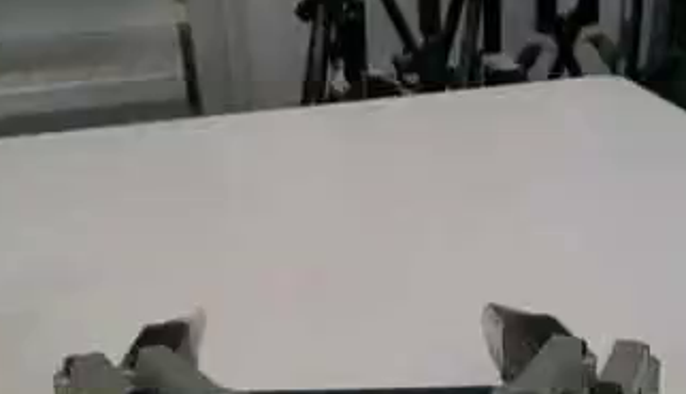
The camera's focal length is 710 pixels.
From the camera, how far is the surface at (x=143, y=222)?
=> ~47.6 centimetres
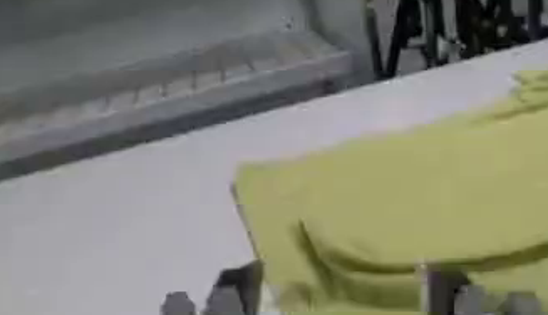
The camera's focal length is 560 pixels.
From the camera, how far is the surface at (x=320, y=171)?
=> ~43.4 centimetres
